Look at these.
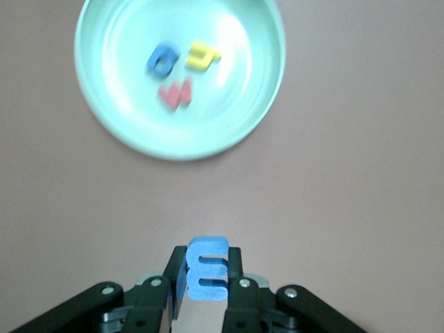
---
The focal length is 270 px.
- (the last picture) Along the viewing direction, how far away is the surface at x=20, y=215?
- About 0.286 meters.
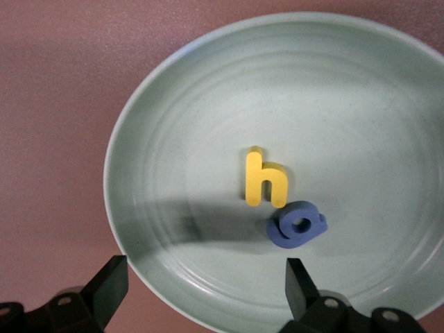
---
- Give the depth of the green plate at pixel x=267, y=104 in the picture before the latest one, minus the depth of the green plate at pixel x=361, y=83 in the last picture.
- 0.139 meters.
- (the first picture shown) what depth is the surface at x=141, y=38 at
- About 0.273 meters.
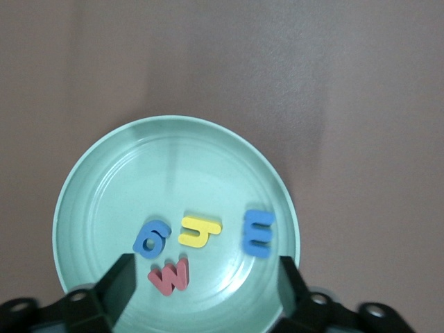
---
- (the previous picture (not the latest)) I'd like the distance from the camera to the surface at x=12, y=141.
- About 0.182 meters.
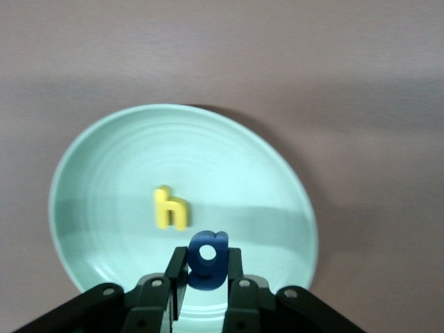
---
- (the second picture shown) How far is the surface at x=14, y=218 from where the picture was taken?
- About 0.213 meters.
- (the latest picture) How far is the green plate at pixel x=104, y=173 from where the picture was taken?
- About 0.210 meters.
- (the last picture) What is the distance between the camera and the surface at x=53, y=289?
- About 0.269 meters.
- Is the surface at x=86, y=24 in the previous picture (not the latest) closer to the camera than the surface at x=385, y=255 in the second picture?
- No.
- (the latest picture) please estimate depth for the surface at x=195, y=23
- About 0.176 meters.
